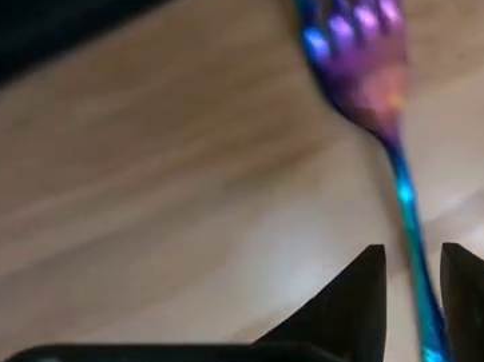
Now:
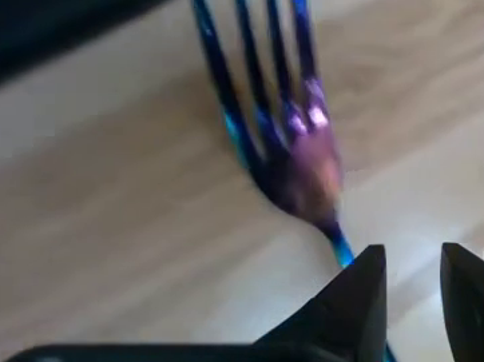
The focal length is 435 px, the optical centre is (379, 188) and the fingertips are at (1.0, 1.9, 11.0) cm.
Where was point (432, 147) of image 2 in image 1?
out of view
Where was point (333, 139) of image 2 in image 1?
[406, 41]
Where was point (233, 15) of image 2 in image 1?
out of view
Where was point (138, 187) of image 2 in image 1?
[195, 69]
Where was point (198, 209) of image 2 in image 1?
[256, 101]
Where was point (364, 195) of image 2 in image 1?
[427, 111]
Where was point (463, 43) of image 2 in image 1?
out of view
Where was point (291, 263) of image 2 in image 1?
[349, 173]
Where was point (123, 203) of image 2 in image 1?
[178, 86]
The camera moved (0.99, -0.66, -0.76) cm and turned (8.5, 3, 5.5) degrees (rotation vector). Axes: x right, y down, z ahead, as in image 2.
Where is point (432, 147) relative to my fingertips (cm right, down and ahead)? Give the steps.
Match in image 1: out of view, so can't triangulate
Estimated depth: about 14.3 cm
Right of the camera = (x - centre x) * depth / focal length = (432 - 379) * 14.3 / 435 = 1.7 cm
Down from the camera = (y - centre y) * depth / focal length = (147 - 188) * 14.3 / 435 = -1.3 cm
From the fingertips = (right, down, depth) - fingertips = (1.7, -1.3, 14.3) - (1.0, 1.9, 11.0) = (0.7, -3.2, 3.3) cm
Would closing now pinch that exact spot? no
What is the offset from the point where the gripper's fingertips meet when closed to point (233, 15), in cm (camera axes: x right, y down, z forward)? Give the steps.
Match in image 1: out of view, so can't triangulate
Estimated depth: about 9.6 cm
Right of the camera = (x - centre x) * depth / focal length = (233 - 379) * 9.6 / 435 = -3.2 cm
Down from the camera = (y - centre y) * depth / focal length = (15 - 188) * 9.6 / 435 = -3.8 cm
From the fingertips = (right, down, depth) - fingertips = (-3.2, -3.8, 9.6) - (1.0, 1.9, 11.0) = (-4.2, -5.7, -1.4) cm
Would closing now pinch that exact spot? no
